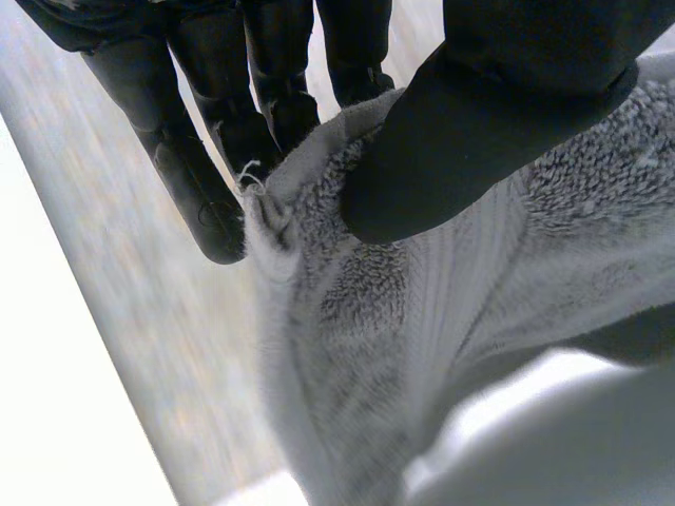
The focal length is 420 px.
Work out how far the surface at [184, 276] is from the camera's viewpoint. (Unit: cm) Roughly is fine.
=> 60
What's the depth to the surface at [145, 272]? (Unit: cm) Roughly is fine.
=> 60
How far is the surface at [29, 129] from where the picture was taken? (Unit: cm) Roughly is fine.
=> 60
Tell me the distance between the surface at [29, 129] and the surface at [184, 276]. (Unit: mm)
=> 314
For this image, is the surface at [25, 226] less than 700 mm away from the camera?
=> Yes
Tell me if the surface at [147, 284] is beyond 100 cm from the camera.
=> No
